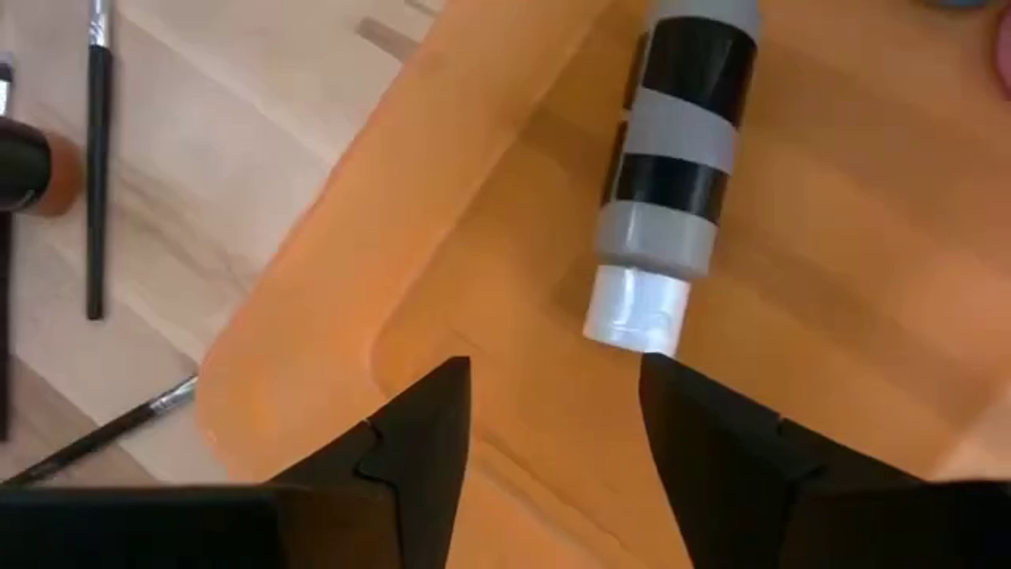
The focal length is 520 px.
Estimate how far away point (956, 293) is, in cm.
15.3
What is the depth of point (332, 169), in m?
0.184
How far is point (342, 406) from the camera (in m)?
0.180
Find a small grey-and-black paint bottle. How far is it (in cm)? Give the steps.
Position in the image: (657, 223)
Edges: (616, 157), (725, 182)
Apparent size = sqrt((725 - 616)**2 + (182 - 157)**2) = 112 px
Real size ~ 3.1 cm
Distance = focal length * real size / apparent size = 520 * 3.1 / 112 = 14.4 cm
